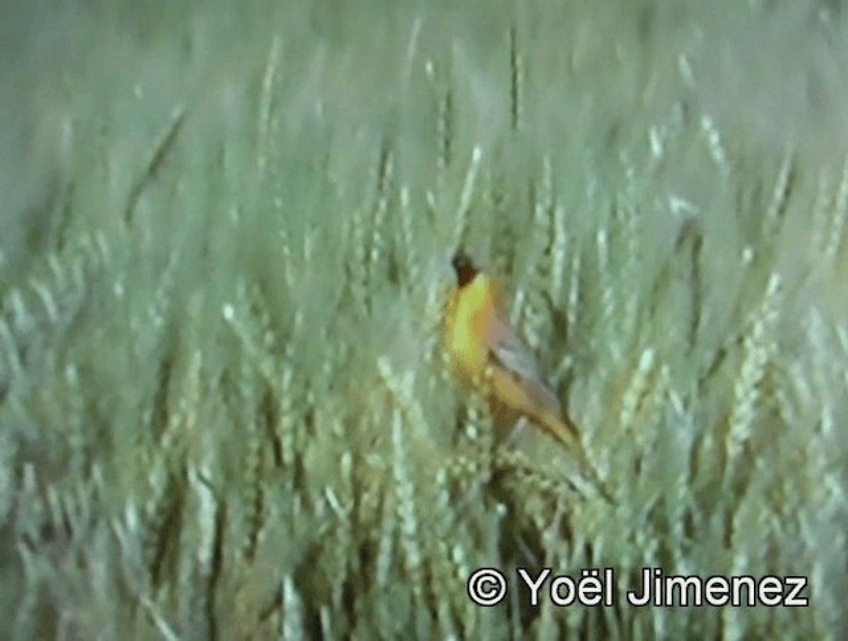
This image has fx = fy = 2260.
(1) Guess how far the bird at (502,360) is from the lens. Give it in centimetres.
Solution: 133.1 centimetres
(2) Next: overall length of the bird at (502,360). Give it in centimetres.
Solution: 17.0 centimetres
